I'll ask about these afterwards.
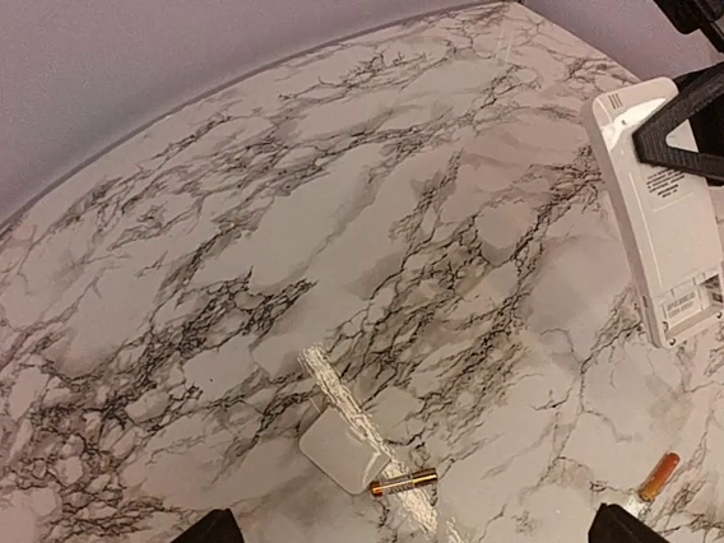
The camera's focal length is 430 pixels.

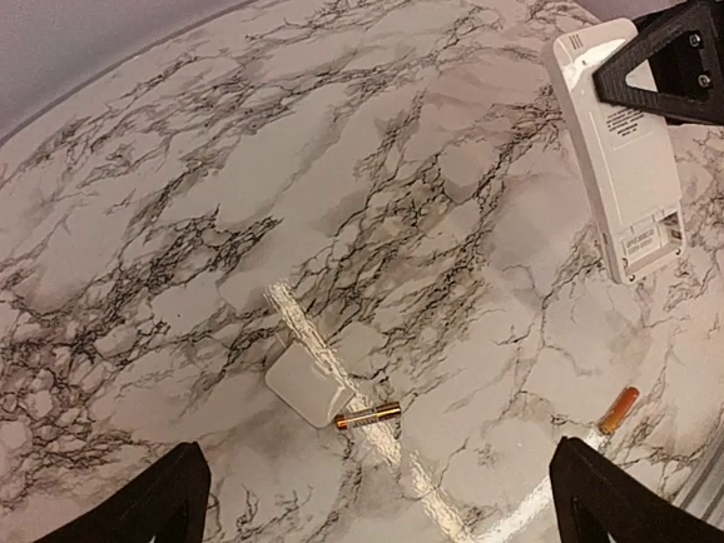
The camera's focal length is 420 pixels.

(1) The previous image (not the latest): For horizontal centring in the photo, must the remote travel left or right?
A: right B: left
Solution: B
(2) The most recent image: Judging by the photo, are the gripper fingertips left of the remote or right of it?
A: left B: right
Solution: A
